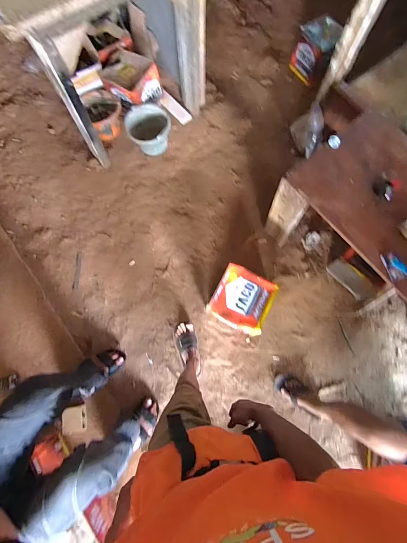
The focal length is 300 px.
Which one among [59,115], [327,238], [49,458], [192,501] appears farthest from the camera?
[59,115]

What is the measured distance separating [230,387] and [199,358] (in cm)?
20.7

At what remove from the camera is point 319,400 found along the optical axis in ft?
4.70

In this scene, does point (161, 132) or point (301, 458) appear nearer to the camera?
point (301, 458)

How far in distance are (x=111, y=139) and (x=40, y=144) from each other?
42.8 cm

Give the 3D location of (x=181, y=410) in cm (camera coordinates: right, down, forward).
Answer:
(-5.6, 36.0, 77.7)

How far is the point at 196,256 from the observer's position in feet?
5.44

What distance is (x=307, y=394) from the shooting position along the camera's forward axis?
4.740 feet

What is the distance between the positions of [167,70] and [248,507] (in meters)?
2.26

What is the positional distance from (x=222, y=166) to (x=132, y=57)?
80.8 centimetres

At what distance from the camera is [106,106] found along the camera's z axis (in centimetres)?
181.5

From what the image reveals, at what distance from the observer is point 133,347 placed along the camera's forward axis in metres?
1.54

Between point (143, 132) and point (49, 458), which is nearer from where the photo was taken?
point (49, 458)

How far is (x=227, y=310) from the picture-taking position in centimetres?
134.3

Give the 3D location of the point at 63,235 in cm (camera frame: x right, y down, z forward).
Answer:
(-78.8, -20.4, 173.3)

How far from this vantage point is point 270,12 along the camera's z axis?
2160mm

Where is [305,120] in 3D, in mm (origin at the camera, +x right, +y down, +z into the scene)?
(588, -865, 1665)

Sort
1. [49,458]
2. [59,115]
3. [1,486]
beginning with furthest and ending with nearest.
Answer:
1. [59,115]
2. [49,458]
3. [1,486]

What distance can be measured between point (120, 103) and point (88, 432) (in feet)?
5.87

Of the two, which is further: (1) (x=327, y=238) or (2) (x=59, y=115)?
(2) (x=59, y=115)

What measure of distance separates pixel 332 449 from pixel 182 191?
1578 millimetres

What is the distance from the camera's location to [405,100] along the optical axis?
159.9 centimetres

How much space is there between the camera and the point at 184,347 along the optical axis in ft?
4.78
